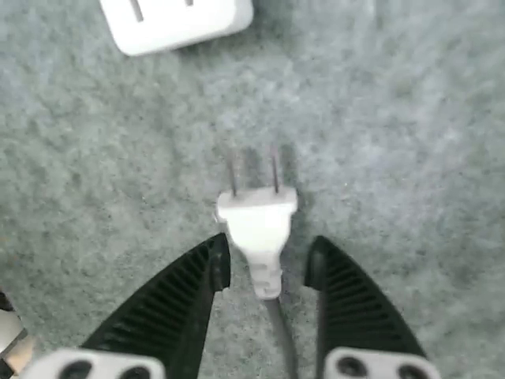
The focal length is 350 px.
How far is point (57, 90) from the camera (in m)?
0.11
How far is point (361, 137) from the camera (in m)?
0.10
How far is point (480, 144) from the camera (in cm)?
9.9
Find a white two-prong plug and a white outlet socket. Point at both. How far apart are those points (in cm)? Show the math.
White two-prong plug: at (256, 223), depth ~ 10.9 cm
White outlet socket: at (177, 20), depth ~ 7.7 cm
Difference across the image ~ 5.0 cm
Depth difference = 10.9 - 7.7 = 3.2 cm
Straight-line distance = sqrt(difference across the image**2 + depth difference**2) = sqrt(5.0**2 + 3.2**2) = 5.9 cm
